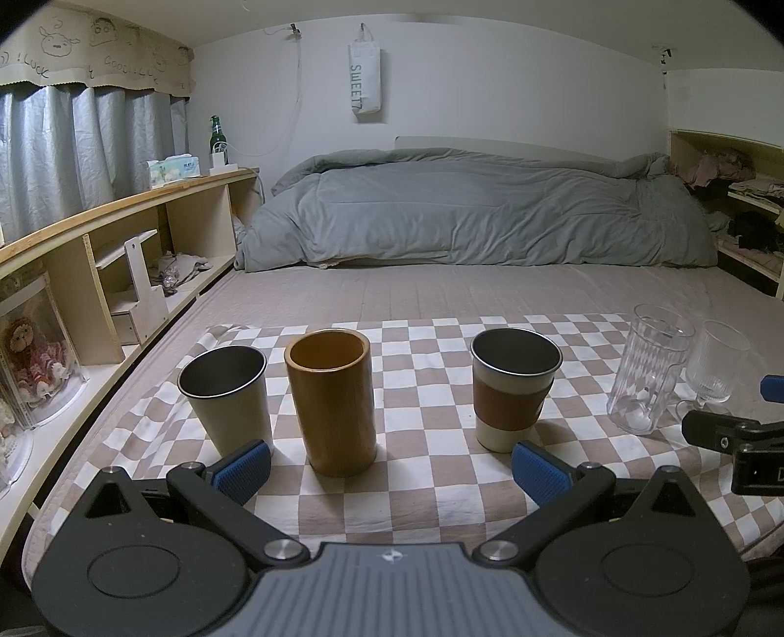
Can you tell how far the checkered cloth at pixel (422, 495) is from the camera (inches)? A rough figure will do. About 12 inches.
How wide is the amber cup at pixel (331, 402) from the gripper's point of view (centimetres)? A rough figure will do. About 7 centimetres.
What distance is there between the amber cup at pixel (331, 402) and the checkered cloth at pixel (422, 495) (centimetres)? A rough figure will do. About 11 centimetres.
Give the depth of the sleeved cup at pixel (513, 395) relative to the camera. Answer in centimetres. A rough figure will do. About 29 centimetres.
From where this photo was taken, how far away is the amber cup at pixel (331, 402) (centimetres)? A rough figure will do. About 28 centimetres.
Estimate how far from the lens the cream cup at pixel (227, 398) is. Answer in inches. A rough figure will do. About 11 inches.
